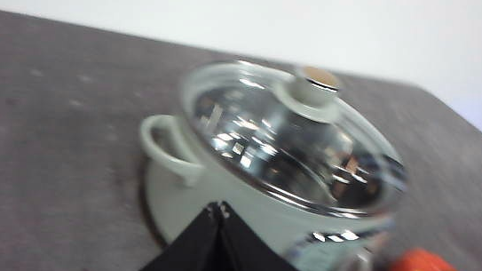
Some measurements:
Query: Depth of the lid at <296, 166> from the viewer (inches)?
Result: Approximately 20.0 in.
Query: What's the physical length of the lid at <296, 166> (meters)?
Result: Approximately 0.239 m.
